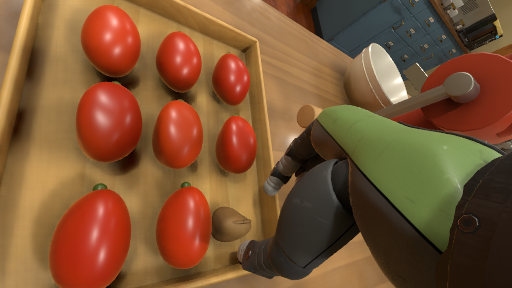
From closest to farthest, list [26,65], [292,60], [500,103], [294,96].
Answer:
[26,65], [500,103], [294,96], [292,60]

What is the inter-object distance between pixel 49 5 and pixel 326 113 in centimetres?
21.9

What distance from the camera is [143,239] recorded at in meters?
0.17

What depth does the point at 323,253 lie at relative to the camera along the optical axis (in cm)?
9.3

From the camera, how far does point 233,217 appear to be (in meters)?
0.19

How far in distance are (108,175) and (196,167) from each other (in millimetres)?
69

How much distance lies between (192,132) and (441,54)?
3.46m

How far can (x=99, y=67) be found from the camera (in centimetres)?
16.9

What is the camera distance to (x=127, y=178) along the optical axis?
0.18 meters

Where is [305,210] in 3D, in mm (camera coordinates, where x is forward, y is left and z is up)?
(90, -19, -25)

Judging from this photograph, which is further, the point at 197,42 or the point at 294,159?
the point at 197,42

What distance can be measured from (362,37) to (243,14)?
7.843 ft

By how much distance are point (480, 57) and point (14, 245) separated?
0.38m

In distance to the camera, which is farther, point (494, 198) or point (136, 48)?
point (136, 48)

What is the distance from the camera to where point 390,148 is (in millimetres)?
70

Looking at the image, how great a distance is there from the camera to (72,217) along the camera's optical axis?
128 mm

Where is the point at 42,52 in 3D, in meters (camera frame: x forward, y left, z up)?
(0.168, 0.150, 0.064)

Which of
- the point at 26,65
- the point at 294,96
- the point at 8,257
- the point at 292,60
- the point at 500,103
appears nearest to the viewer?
the point at 8,257

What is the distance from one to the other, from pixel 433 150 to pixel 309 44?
0.42 m

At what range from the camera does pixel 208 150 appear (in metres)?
0.23

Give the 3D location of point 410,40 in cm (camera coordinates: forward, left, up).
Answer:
(241.3, -156.3, 104.7)

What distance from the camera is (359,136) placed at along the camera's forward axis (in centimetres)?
8.7

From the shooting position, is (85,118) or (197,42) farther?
(197,42)
